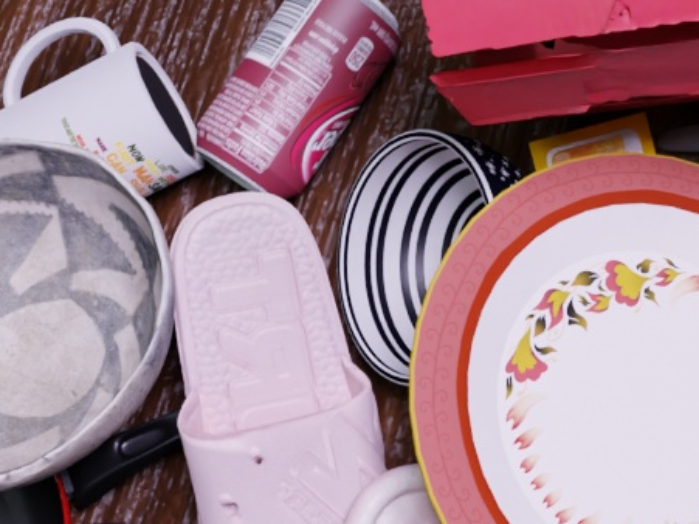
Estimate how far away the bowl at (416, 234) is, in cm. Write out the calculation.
Edges: (476, 139), (357, 355)
Physical size ≈ 11.8 cm
Apparent size = √((476 − 357)² + (355 − 139)²) = 247 px
Focal length ≈ 1420 px
Depth = focal length × physical size / apparent size = 1420 × 11.8 / 247 = 67.8 cm
